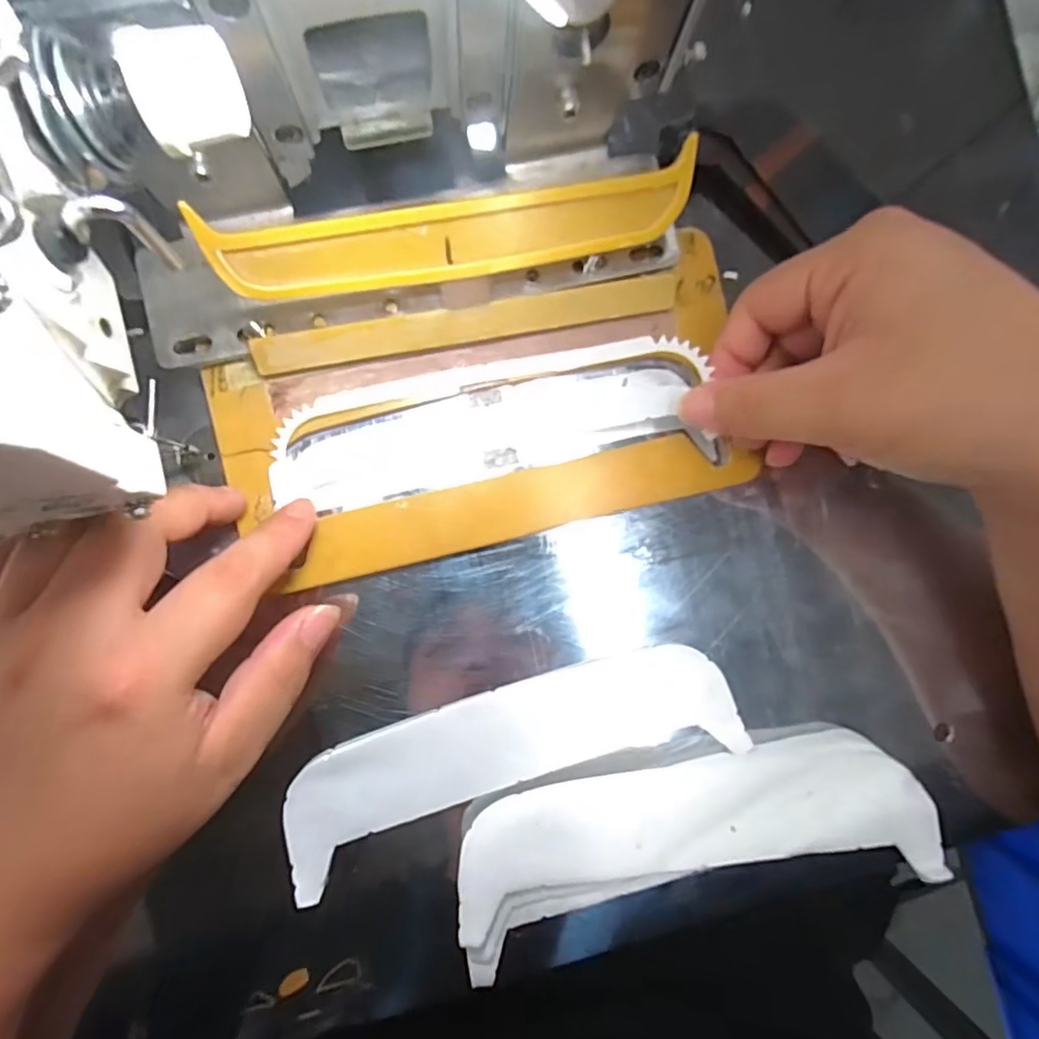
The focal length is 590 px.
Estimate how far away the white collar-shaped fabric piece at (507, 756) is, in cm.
25.3
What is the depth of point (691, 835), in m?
0.235
